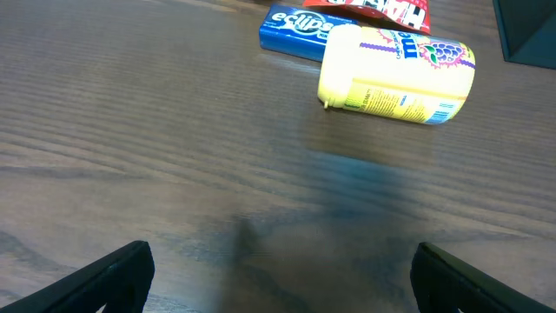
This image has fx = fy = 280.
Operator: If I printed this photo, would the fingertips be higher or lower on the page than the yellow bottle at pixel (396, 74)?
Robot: Lower
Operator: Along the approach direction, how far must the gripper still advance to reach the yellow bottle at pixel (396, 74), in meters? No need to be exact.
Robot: 0.11 m
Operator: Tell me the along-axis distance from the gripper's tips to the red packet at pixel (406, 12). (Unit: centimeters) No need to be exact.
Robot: 21 cm
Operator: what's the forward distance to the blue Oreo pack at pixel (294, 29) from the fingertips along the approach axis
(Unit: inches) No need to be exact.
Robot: 7 in
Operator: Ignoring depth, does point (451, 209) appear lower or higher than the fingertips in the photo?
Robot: Higher
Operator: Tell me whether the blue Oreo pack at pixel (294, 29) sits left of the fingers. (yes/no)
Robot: No
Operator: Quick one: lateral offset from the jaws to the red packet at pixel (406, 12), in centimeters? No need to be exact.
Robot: 11 cm right
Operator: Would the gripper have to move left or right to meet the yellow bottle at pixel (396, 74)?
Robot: Right
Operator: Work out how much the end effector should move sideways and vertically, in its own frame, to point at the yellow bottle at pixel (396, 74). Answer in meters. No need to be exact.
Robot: 0.07 m right and 0.04 m up
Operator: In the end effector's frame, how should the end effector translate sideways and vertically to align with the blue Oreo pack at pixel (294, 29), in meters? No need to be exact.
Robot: 0.01 m right and 0.06 m up
